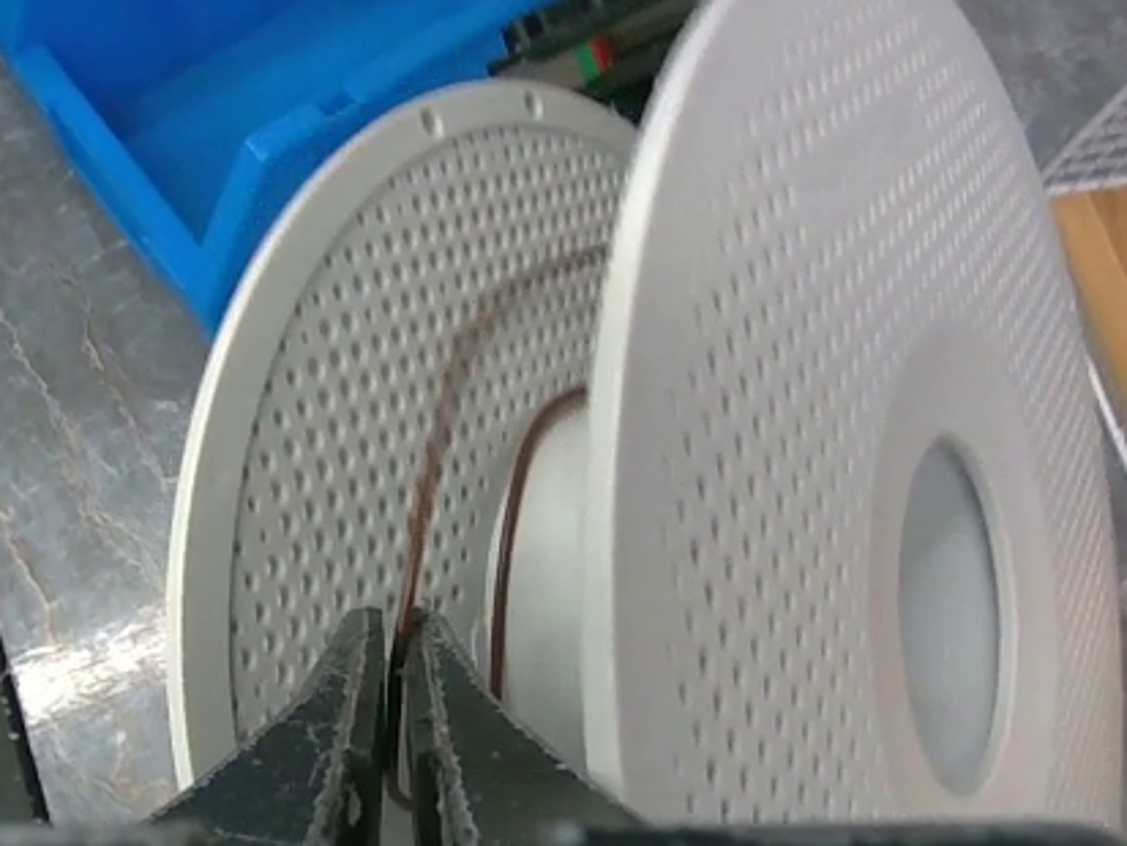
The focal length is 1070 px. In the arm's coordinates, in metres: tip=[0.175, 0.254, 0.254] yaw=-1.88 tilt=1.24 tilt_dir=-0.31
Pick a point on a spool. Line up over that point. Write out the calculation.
Spool: at (809, 560)
Going straight down, the gripper lands at: (391, 639)
Gap right in the image: about 0.050 m
Gap up in the image: about 0.002 m
Image right, in the arm's axes = (cos(yaw), sin(yaw)) = (cos(-1.88), sin(-1.88)) = (-0.304, -0.953)
Image up, in the arm's axes = (-sin(yaw), cos(yaw)) = (0.953, -0.304)
Move = gap right * image right + gap up * image up = 0.050 * (-0.304, -0.953) + 0.002 * (0.953, -0.304) = (-0.013, -0.048) m
New position = tip + move = (0.175, 0.254) + (-0.013, -0.048) = (0.162, 0.206) m
Length of the move = sqrt((-0.013)^2 + (-0.048)^2) = 0.050 m
Lined up before moving (within 0.02 m)? 0.050 >= 0.02, so no
